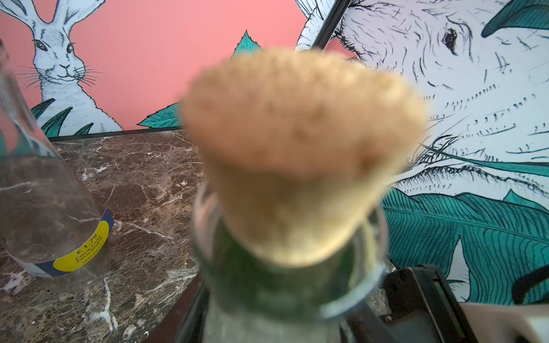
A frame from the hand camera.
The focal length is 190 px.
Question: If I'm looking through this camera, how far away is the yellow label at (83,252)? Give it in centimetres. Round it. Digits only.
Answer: 21

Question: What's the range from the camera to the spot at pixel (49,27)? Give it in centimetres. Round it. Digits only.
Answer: 31

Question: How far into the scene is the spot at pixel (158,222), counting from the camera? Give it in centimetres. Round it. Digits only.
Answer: 38

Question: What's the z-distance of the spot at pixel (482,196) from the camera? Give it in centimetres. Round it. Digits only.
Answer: 48

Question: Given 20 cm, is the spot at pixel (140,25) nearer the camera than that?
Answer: No.

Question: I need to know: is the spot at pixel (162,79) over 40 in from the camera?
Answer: No.

